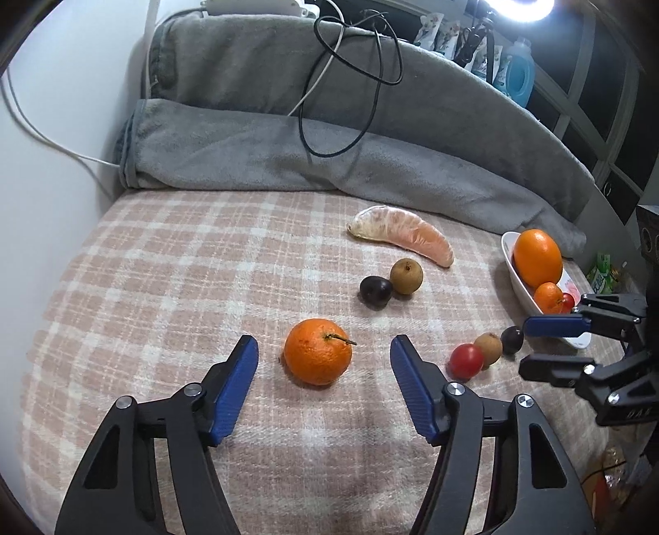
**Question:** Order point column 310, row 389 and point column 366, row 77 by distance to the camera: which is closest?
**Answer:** Point column 310, row 389

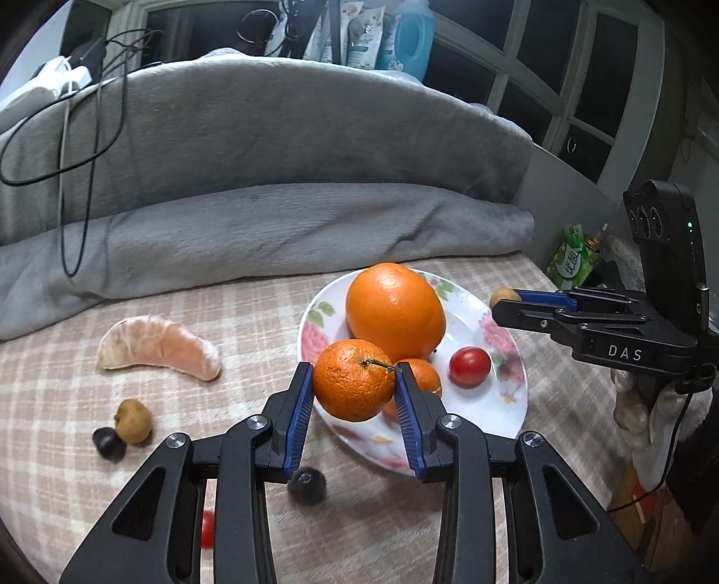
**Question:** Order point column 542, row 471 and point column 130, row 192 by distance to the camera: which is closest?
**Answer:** Point column 542, row 471

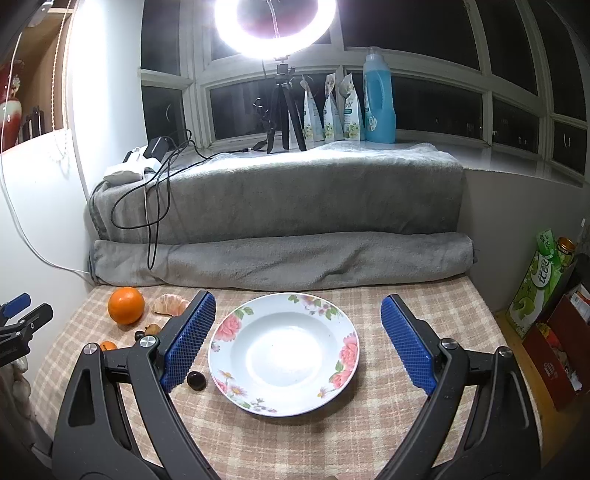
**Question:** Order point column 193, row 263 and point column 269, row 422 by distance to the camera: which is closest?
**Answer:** Point column 269, row 422

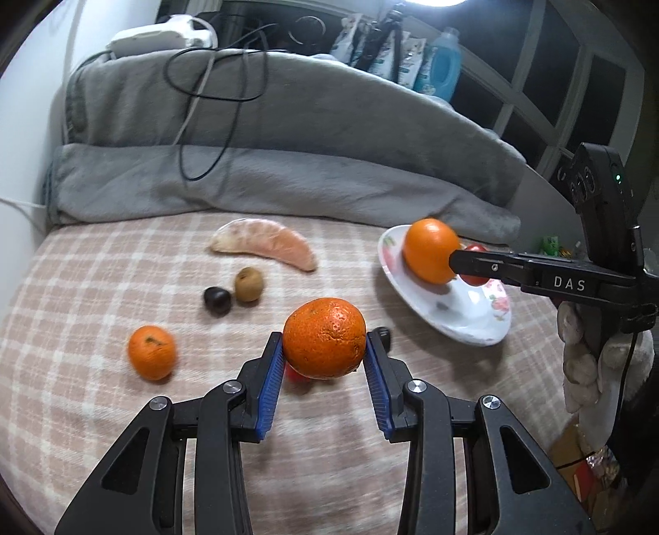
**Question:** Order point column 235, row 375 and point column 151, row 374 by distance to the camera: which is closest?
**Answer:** Point column 151, row 374

